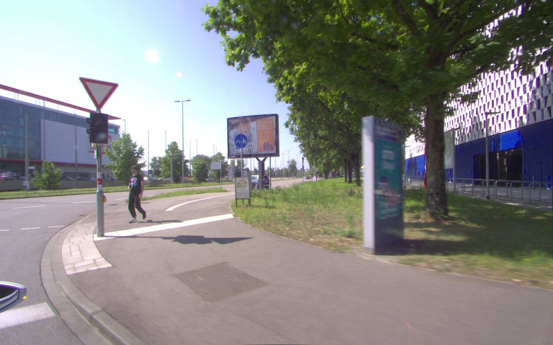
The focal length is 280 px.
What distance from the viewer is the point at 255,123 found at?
19880 millimetres

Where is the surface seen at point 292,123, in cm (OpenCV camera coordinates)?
(105, -354, 1904)

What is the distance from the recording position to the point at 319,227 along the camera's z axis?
7.34m

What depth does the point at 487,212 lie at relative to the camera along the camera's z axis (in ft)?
32.4

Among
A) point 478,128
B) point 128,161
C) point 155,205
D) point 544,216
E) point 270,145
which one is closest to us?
point 544,216

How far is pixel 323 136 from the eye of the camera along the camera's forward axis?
121 feet

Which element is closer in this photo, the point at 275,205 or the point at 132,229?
the point at 132,229

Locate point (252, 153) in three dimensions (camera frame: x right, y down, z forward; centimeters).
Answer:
(-174, -161, 1991)

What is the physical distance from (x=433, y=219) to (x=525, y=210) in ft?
14.6

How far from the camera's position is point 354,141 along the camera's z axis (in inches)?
1140

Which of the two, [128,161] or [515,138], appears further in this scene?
[128,161]

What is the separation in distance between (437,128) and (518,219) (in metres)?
3.72

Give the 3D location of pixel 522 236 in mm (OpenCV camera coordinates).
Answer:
(5467, 1259, 6284)

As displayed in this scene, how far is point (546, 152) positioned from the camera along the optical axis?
1967 cm

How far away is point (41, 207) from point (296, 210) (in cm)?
1205

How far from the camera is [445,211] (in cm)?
821

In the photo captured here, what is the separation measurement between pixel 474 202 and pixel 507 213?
300 cm

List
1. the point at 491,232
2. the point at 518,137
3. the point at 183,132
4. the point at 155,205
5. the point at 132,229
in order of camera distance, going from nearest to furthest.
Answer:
the point at 491,232 < the point at 132,229 < the point at 155,205 < the point at 518,137 < the point at 183,132

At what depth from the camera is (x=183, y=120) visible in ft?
136

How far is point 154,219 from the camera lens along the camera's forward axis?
31.5ft

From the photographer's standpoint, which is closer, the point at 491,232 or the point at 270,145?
the point at 491,232

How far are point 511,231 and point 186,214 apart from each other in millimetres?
9547

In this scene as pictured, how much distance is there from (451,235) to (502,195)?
43.1ft
